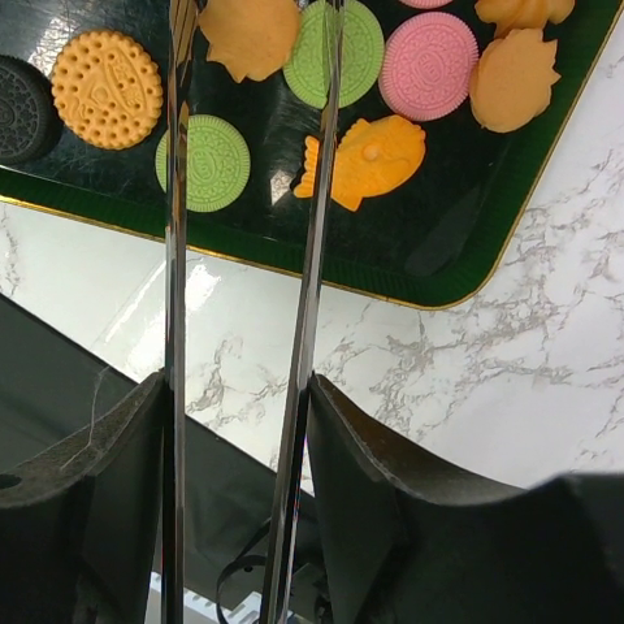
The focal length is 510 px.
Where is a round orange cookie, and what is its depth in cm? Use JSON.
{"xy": [107, 91], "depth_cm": 22.0}
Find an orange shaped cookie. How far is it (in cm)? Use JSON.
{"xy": [251, 35], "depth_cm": 21.0}
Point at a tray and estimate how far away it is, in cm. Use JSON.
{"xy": [421, 246], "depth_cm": 26.7}
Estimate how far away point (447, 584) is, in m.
0.054
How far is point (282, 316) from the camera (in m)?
0.283
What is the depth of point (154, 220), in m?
0.245
